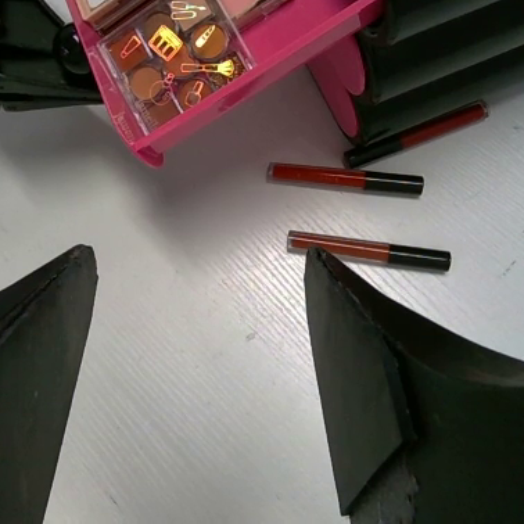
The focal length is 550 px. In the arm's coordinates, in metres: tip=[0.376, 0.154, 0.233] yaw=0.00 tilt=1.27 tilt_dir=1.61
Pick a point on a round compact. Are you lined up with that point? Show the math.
Round compact: pixel (208, 38)
Going straight down, the gripper lands at: (250, 351)
Gap right in the image ≈ -0.012 m
Gap up in the image ≈ 0.142 m
Image right, in the arm's axes = (cos(yaw), sin(yaw)) = (cos(0.00), sin(0.00)) = (1.000, 0.000)
Image up, in the arm's axes = (-sin(yaw), cos(yaw)) = (0.000, 1.000)
Move = gap right × image right + gap up × image up = -0.012 × (1.000, 0.000) + 0.142 × (0.000, 1.000) = (-0.012, 0.142) m
New position = tip + move = (0.376, 0.154) + (-0.012, 0.142) = (0.364, 0.296) m
Length of the move = √((-0.012)² + 0.142²) = 0.143 m
Lined up (within 0.02 m)? 0.143 ≥ 0.02, so no
